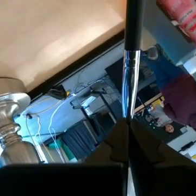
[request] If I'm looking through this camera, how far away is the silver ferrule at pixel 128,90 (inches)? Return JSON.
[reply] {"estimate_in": 3.6}
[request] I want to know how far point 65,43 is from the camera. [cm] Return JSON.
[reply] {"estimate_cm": 32.4}
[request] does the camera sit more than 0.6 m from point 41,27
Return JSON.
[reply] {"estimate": false}
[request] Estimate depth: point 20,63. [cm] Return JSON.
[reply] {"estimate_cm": 30.9}
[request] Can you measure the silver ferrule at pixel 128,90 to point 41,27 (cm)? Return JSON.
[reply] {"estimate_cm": 22.0}
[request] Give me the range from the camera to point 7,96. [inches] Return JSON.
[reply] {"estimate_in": 12.5}
